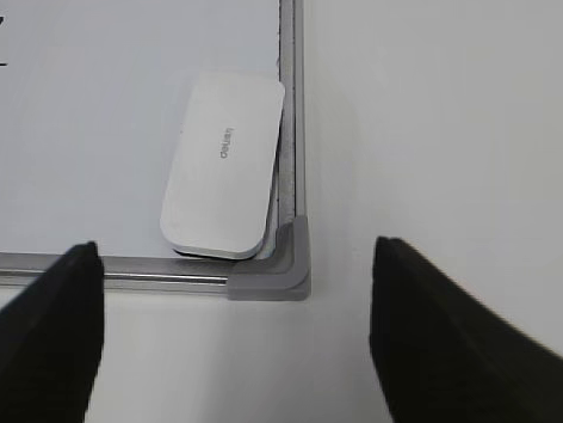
(1) How far must I translate sideways so my jaws align with the eraser @ <222, 164> (m)?
Solution: left 0.003 metres
(2) How much further along its pointing direction must the tool tip go to reach the level of the eraser @ <222, 164>?
Options: 0.230 metres | 0.110 metres
Solution: 0.230 metres
